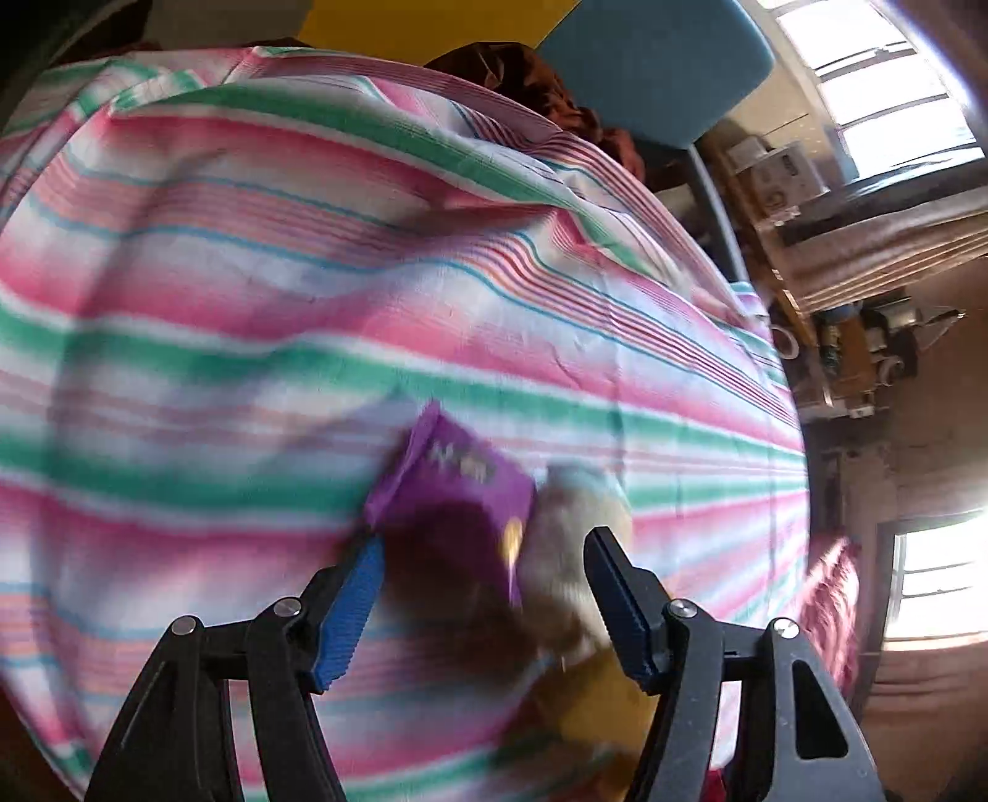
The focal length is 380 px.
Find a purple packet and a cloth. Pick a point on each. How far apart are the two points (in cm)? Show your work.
Purple packet: pixel (454, 494), depth ~ 11.8 cm
Cloth: pixel (255, 255), depth ~ 11.5 cm
Difference across the image ~ 11.7 cm
Depth difference = 11.8 - 11.5 = 0.3 cm
Straight-line distance = sqrt(difference across the image**2 + depth difference**2) = sqrt(11.7**2 + 0.3**2) = 11.7 cm
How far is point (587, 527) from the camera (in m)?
0.14
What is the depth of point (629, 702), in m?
0.12
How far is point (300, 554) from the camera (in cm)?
11.2
